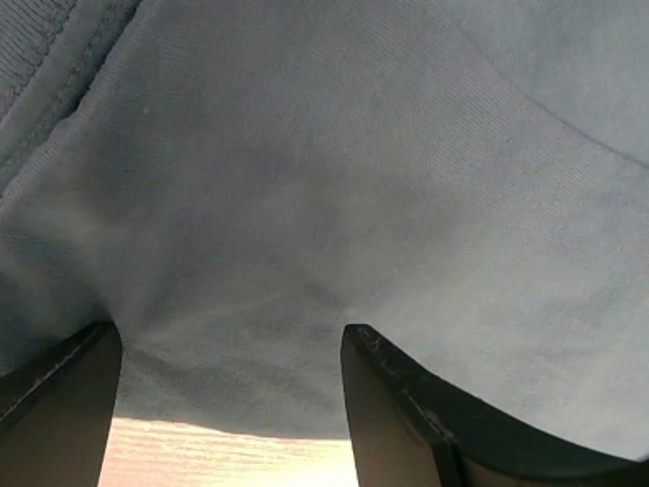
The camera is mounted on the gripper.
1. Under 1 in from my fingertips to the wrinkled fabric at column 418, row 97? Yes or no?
No
